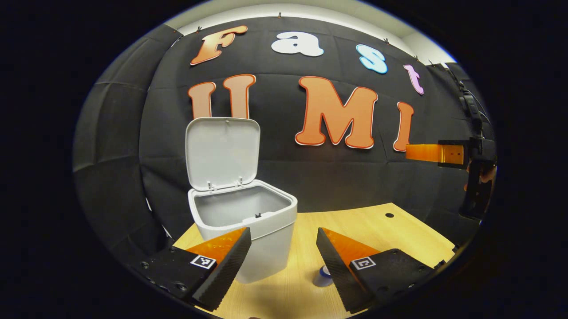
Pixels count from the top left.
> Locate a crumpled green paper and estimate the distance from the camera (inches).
no crumpled green paper in this image
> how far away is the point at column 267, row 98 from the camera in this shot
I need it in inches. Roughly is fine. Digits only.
19
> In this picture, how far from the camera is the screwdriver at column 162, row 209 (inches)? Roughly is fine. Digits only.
screwdriver not visible
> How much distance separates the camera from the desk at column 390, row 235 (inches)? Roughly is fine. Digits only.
17
